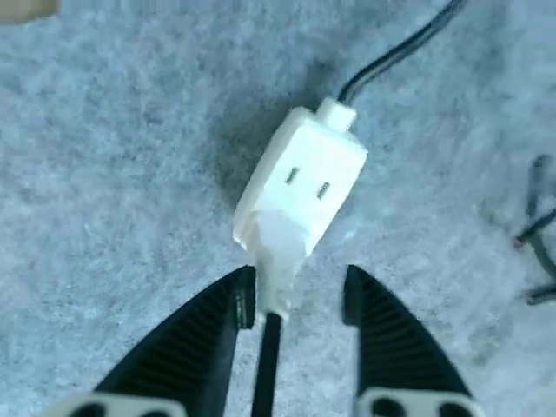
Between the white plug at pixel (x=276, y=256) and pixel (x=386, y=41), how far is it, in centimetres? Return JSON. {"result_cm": 7.7}
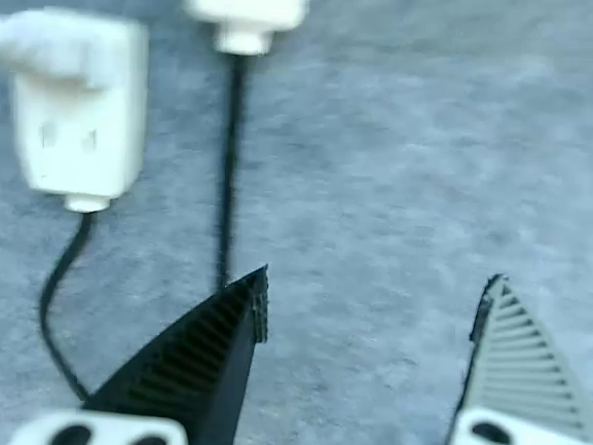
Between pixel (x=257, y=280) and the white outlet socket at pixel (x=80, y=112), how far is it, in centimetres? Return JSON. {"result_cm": 6.3}
